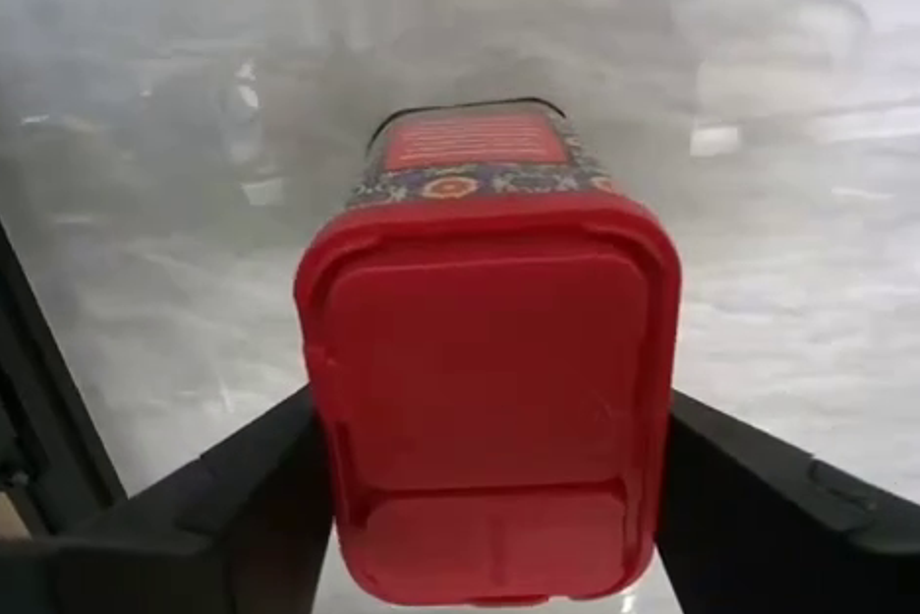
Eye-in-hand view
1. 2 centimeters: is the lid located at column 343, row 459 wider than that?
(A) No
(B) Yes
B
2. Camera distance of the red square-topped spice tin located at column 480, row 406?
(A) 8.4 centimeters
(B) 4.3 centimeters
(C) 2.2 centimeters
A
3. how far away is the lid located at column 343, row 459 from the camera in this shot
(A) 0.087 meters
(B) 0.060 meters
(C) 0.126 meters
A
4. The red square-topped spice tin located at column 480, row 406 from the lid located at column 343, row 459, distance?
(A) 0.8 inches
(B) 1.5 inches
A
